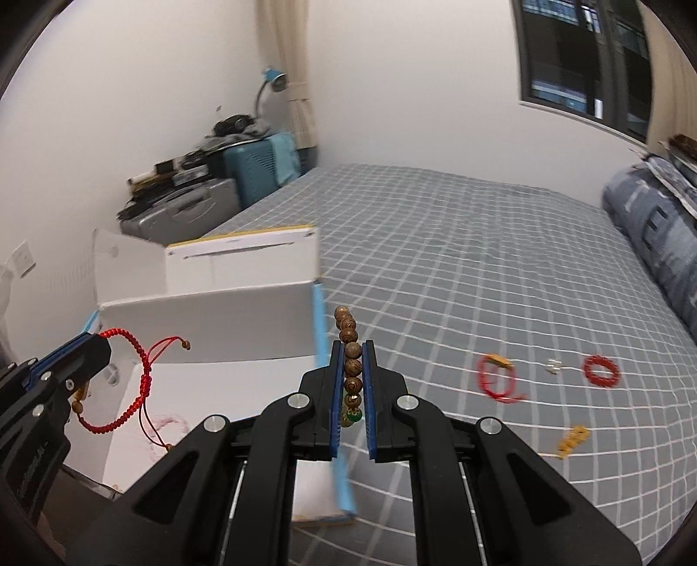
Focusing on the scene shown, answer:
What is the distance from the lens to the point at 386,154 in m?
1.15

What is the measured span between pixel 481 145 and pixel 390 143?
1.367 feet

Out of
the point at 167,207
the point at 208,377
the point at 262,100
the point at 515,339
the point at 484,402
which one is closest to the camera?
the point at 484,402

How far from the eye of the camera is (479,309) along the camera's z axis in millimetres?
436

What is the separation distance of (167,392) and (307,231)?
385mm

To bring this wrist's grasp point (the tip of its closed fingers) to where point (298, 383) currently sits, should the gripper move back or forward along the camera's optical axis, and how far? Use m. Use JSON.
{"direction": "forward", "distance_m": 0.187}

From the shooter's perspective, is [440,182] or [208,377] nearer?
[208,377]

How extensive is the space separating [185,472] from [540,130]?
130.5 cm

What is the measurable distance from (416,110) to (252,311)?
1.11 meters

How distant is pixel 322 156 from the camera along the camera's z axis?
50.37 inches

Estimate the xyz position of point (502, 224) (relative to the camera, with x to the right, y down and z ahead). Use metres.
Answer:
(0.472, -0.189, 0.756)

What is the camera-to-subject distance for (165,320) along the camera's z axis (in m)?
0.28

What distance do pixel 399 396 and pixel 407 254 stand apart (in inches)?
21.88

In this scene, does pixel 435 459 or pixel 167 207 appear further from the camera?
pixel 167 207

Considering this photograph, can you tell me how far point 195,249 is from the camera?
48.7 centimetres

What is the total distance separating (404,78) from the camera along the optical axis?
2.989ft

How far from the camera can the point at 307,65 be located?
0.99 m

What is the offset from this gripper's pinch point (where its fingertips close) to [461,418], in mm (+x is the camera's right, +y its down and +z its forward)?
(121, 119, 134)

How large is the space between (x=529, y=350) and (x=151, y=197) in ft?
3.70

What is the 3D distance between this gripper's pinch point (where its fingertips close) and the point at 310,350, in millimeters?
233

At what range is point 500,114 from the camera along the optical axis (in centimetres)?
83.8

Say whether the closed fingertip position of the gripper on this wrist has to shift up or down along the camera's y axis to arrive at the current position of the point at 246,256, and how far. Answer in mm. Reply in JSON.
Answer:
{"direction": "up", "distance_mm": 89}

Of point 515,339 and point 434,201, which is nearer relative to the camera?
point 515,339

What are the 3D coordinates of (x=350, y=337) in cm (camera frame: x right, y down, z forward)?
(-0.2, 2.5, 12.5)

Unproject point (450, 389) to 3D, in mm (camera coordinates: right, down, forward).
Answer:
(117, 131, 301)

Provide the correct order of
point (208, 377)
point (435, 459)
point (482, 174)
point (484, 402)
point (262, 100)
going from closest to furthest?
point (435, 459) < point (484, 402) < point (208, 377) < point (482, 174) < point (262, 100)

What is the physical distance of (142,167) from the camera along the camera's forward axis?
0.72m
